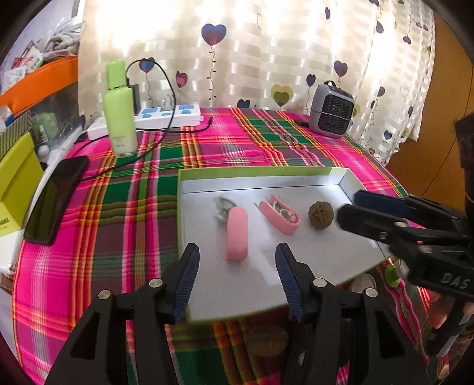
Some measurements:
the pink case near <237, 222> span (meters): 0.049
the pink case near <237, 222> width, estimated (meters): 0.018
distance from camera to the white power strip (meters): 0.323
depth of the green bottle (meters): 0.182
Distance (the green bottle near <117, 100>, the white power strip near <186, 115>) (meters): 0.158
